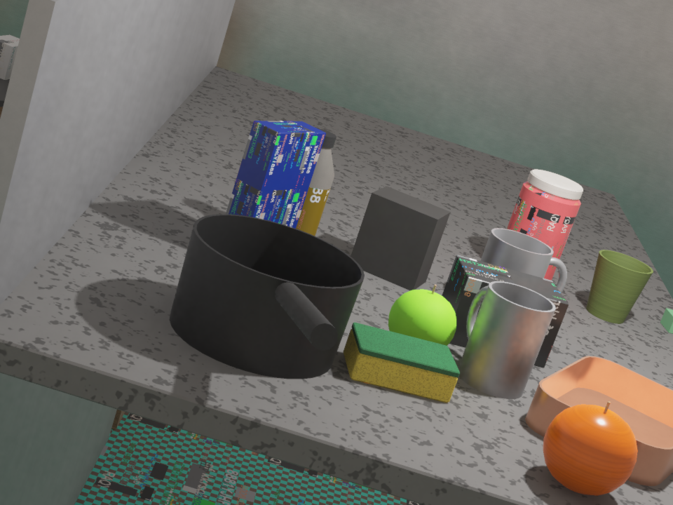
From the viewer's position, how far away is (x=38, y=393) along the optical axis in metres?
1.617

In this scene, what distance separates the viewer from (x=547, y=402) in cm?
131.6

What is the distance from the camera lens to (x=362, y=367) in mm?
1301

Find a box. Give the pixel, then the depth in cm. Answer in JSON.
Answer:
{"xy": [276, 171], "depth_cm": 148.5}

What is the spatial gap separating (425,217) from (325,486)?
54.10 inches

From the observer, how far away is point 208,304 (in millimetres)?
1244

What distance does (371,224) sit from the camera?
5.324 feet

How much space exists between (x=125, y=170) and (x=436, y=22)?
7.062 ft

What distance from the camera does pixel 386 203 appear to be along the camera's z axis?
5.286ft

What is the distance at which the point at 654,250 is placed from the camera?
12.962 ft

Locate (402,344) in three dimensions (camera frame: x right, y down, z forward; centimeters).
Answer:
(6.5, 9.0, 133.9)

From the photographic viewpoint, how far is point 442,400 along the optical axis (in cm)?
132.2

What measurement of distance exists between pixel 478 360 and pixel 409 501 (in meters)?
1.588

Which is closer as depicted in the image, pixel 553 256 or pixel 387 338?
pixel 387 338

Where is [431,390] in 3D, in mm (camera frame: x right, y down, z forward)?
(92, 133, 1317)

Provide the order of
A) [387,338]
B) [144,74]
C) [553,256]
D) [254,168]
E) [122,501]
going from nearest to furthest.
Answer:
[387,338] → [254,168] → [144,74] → [553,256] → [122,501]

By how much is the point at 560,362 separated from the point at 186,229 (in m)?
0.455

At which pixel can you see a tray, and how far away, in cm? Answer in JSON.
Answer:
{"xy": [626, 400], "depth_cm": 147.0}

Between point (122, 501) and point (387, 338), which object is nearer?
point (387, 338)
